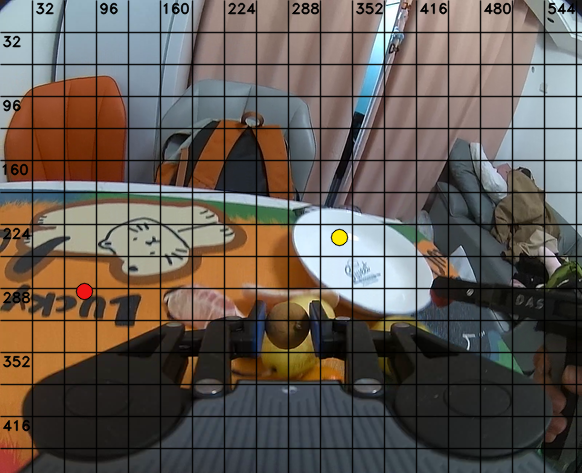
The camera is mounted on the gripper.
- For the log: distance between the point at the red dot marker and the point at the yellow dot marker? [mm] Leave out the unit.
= 350
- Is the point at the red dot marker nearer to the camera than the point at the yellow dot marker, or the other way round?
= point at the red dot marker
